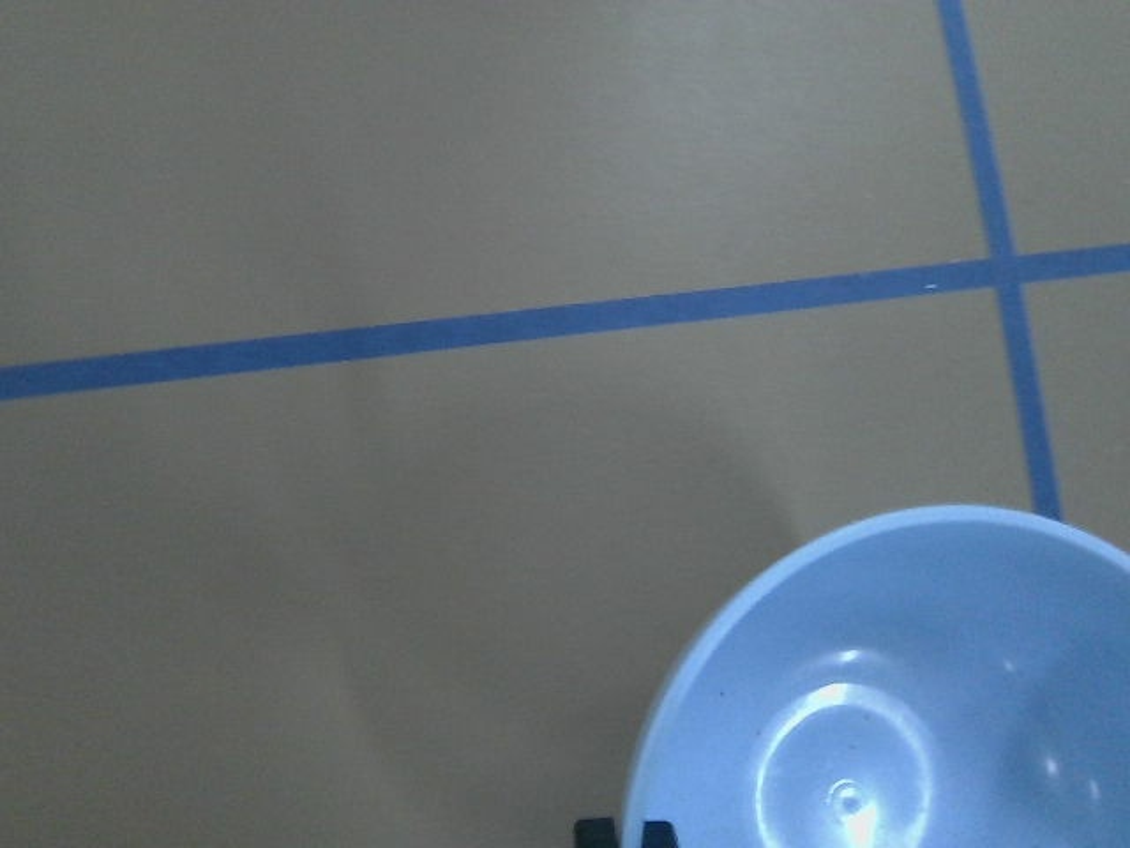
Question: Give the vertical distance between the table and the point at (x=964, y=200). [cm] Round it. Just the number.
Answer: 0

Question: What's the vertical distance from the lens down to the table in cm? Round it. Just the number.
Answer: 26

